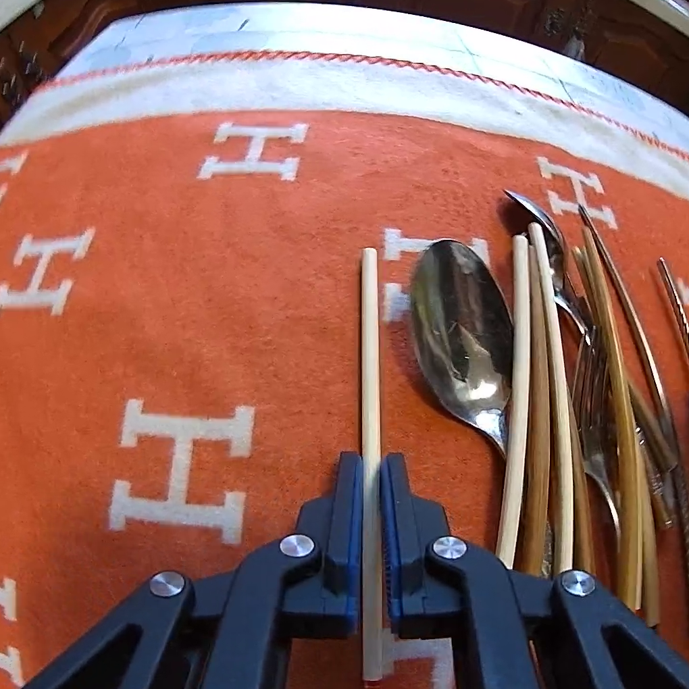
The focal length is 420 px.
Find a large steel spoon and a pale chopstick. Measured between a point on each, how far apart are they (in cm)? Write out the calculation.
Large steel spoon: pixel (460, 320), depth: about 13.2 cm
Pale chopstick: pixel (558, 381), depth: about 13.5 cm
Difference in the image plane: about 4.2 cm
Depth difference = 13.5 - 13.2 = 0.3 cm
Straight-line distance = sqrt(difference in the image plane^2 + depth difference^2) = sqrt(4.2^2 + 0.3^2) = 4.2 cm
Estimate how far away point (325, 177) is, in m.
0.174
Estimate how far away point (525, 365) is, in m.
0.134
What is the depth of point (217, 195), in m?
0.163
